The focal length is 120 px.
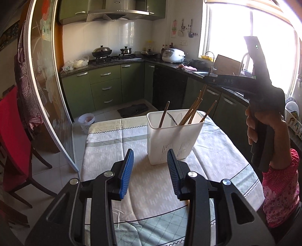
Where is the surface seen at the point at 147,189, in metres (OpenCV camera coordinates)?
(-0.006, 0.180, 0.282)

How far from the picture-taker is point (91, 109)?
163.8cm

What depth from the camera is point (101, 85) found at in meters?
1.51

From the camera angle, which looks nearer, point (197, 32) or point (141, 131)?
point (141, 131)

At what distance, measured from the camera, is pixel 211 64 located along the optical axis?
1270 millimetres

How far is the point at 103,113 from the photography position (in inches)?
70.98

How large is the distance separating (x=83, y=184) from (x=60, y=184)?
49.99 inches

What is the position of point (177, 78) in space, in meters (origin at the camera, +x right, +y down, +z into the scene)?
(0.308, -0.504, 1.201)

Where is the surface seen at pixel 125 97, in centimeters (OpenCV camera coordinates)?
(-40.4, -44.7, 186.3)

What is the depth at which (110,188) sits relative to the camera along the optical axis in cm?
6.9

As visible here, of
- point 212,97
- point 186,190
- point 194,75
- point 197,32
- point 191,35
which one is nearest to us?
point 186,190

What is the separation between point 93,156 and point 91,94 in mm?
1429

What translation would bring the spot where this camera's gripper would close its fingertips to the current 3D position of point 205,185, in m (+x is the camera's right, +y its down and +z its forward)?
(0.038, 0.007, -0.066)

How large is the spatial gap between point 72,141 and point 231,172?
5.102ft

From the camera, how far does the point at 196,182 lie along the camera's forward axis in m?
0.07

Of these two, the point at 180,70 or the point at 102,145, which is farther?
the point at 180,70

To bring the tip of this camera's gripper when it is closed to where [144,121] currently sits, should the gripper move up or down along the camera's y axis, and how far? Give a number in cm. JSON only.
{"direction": "up", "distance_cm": 4.3}

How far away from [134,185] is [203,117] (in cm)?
25.9

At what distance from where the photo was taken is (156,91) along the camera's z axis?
1.64 m

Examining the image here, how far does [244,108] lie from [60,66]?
2234 mm

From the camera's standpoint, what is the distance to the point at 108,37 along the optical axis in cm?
152.8

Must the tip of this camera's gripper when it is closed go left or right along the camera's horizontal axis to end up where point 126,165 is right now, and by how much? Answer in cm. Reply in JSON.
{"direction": "left", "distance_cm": 2.0}

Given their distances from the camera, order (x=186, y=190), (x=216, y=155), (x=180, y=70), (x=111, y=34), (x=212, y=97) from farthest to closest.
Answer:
(x=111, y=34) > (x=180, y=70) > (x=212, y=97) > (x=216, y=155) > (x=186, y=190)

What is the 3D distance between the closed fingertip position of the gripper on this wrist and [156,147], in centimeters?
16.0

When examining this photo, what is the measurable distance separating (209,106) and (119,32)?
76.42 inches

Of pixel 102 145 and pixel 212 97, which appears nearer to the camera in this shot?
pixel 102 145
